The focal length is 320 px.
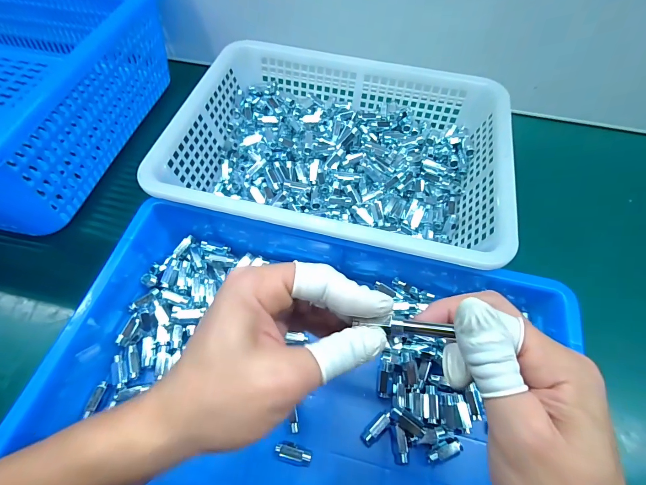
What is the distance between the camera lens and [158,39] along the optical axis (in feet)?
1.335

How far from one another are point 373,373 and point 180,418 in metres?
0.175

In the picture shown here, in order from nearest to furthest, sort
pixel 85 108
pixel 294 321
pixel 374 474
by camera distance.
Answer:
pixel 294 321 → pixel 374 474 → pixel 85 108

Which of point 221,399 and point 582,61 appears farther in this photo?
point 582,61

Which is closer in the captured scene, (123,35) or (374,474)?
(374,474)

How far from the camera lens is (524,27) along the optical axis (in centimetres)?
77.6

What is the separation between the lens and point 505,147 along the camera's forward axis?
0.983 ft

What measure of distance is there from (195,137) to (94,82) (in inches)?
4.27

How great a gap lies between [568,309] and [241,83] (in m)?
0.398

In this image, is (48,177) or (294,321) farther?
(48,177)

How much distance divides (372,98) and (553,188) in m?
0.760

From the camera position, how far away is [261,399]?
137 mm

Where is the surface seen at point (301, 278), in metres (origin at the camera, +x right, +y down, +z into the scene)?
(-0.011, 0.018, 0.161)

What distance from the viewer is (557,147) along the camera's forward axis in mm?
838

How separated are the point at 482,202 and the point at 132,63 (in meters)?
0.405

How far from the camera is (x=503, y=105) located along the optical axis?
32.8cm

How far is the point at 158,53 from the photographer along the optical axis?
41.3 cm

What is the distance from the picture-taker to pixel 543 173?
2.918 ft

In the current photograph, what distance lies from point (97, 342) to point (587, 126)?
3.323 feet

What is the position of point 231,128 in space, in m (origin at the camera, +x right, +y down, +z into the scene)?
(-0.106, -0.132, 0.375)

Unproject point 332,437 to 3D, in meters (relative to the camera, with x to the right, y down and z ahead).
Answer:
(0.008, 0.153, 0.255)

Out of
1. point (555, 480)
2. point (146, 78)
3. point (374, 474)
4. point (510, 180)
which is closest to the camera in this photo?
point (555, 480)

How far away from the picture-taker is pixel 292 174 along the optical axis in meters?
0.346
